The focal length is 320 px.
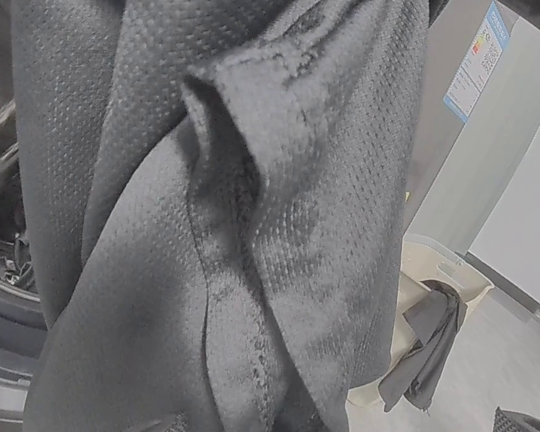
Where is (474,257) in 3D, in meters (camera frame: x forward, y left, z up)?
(2.169, -1.565, -0.297)

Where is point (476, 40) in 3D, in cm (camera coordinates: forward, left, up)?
(24.1, -17.8, 16.7)

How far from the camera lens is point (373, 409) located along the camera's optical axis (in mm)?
614

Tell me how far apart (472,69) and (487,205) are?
2.187 meters

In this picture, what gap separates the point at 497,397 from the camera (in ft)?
2.557

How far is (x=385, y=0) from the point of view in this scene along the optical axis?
0.222 ft

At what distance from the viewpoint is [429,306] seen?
50.4 cm

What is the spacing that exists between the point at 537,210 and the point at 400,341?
2.104 metres

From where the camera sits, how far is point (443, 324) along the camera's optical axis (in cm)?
50.1

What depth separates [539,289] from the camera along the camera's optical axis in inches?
69.88

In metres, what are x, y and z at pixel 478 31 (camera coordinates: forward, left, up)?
(0.236, -0.178, 0.174)

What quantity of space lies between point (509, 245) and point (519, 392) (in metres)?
1.487

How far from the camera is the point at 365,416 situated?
589mm

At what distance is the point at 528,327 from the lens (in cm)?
147.0

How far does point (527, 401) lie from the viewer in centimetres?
80.0

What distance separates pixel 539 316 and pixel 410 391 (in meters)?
2.031
